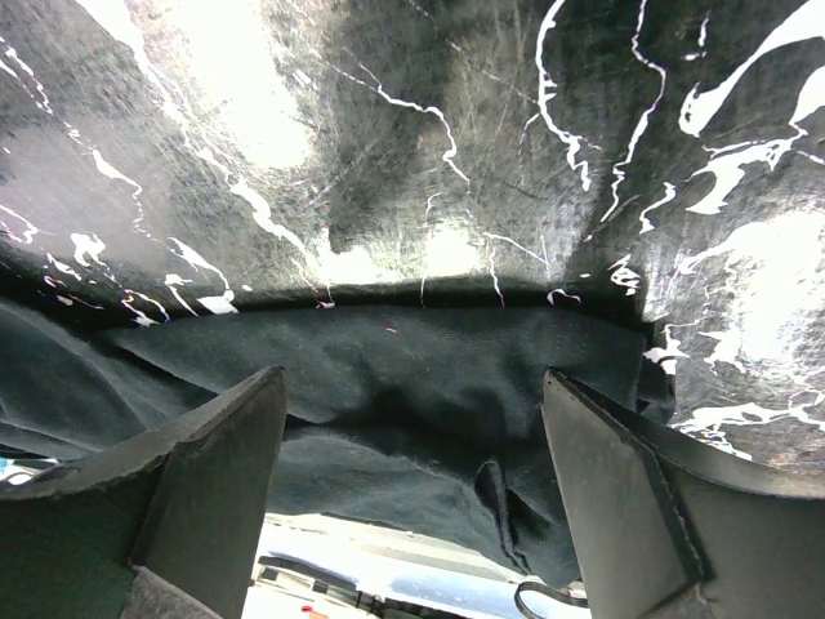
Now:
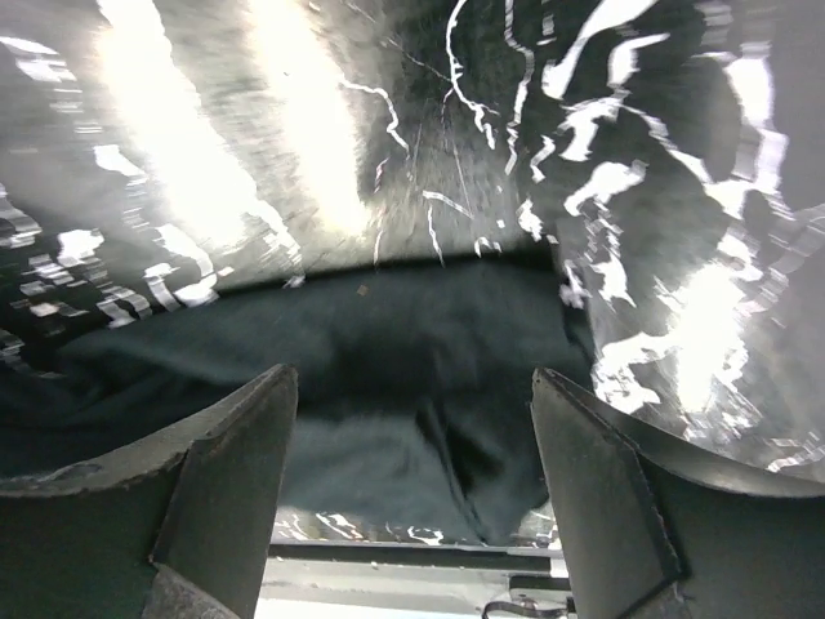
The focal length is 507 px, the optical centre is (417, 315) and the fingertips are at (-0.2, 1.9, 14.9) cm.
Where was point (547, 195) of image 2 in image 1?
[653, 249]
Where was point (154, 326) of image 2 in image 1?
[169, 336]
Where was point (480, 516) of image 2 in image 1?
[529, 565]
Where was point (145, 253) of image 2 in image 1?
[152, 263]
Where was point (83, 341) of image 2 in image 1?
[107, 334]
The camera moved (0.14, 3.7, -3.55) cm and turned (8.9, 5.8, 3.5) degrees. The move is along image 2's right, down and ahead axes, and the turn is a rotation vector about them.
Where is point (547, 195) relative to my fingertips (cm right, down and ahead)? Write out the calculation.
Match in image 1: (653, 249)
Lens distortion: small
With the camera's turn undone = (653, 249) rotated by (-8.9, -5.8, -3.5) degrees = (589, 317)
Shift in y = 317 − 195 = 122 px
Pixels from centre = 317 − 315 = 2 px
Depth = (focal length × move down − pixels from centre × move ahead) ÷ shift = (507 × 3.7 − 2 × (-3.55)) ÷ 122 = (1875.9 − (-7.1)) ÷ 122 = 1883 ÷ 122 = 15.4 cm
Right of the camera = (x − centre x) × depth ÷ focal length = (547 − 417) × 15.4 ÷ 507 = 3.9 cm
Down from the camera = (y − centre y) × depth ÷ focal length = (195 − 315) × 15.4 ÷ 507 = -3.6 cm
From the fingertips = (right, down, depth) − fingertips = (3.9, -3.6, 15.4) − (-0.2, 1.9, 14.9) = (4.1, -5.5, 0.5) cm
Between the fingers? no
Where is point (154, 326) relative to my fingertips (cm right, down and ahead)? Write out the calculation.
Match in image 1: (169, 336)
Lens distortion: small
With the camera's turn undone = (169, 336) rotated by (-8.9, -5.8, -3.5) degrees = (100, 438)
Shift in y = 438 − 326 = 112 px
Pixels from centre = 438 − 315 = 123 px
Depth = (focal length × move down − pixels from centre × move ahead) ÷ shift = (507 × 3.7 − 123 × (-3.55)) ÷ 112 = (1875.9 − (-436.65)) ÷ 112 = 2312.55 ÷ 112 = 20.6 cm
Right of the camera ≈ -10.8 cm
Down from the camera ≈ 0.5 cm
From the fingertips = (right, down, depth) − fingertips = (-10.8, 0.5, 20.6) − (-0.2, 1.9, 14.9) = (-10.6, -1.4, 5.7) cm
Between the fingers? no
